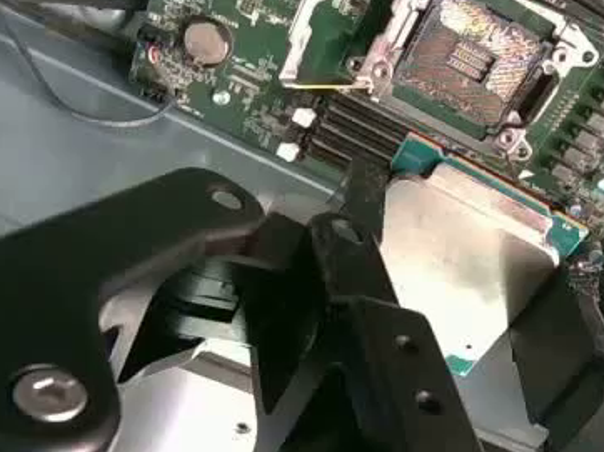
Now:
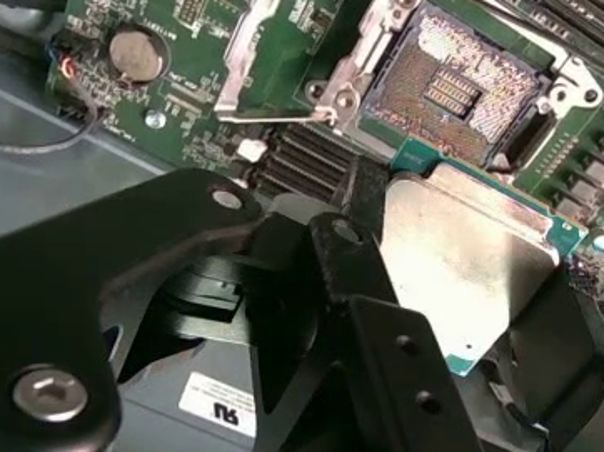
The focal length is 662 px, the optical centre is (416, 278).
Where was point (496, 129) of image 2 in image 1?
[508, 89]
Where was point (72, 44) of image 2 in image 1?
[155, 35]
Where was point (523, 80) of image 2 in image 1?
[529, 46]
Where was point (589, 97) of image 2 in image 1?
[587, 58]
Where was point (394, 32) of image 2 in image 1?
[420, 11]
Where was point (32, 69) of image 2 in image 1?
[116, 61]
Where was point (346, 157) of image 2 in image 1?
[382, 121]
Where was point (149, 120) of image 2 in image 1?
[216, 98]
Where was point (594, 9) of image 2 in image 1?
out of view
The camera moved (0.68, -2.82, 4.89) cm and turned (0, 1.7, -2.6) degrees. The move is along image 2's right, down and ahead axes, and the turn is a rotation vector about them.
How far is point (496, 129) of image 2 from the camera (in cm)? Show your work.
In image 1: (508, 89)
Lens distortion: small
Without the rotation = (508, 89) rotated by (0, -1.7, 2.6) degrees = (496, 94)
Disparity in y = 94 - 129 = -35 px
Pixels from centre = 94 - 278 = -184 px
Depth = (focal length * move down - pixels from centre * move ahead) / disparity = (662 * (-2.82) - (-184) * 4.89) / (-35) = (-1866.84 - (-899.76)) / (-35) = -967.08 / (-35) = 27.6 cm
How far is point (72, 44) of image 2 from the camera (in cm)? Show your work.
In image 1: (155, 35)
Lens distortion: small
Without the rotation = (155, 35) rotated by (0, -1.7, 2.6) degrees = (144, 20)
Disparity in x = 144 - 72 = 72 px
Pixels from centre = 144 - 416 = -272 px
Depth = (focal length * move right - pixels from centre * move ahead) / disparity = (662 * 0.68 - (-272) * 4.89) / 72 = (450.16 - (-1330.08)) / 72 = 1780.24 / 72 = 24.7 cm
